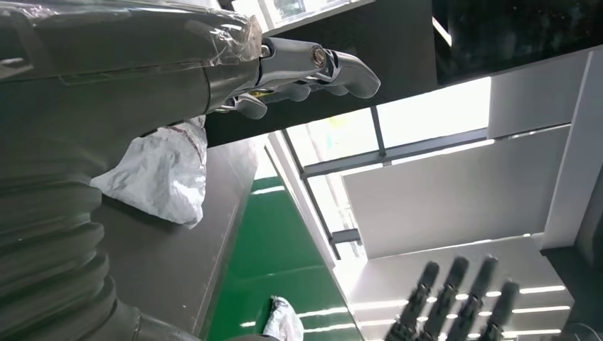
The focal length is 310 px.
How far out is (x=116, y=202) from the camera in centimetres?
36.2
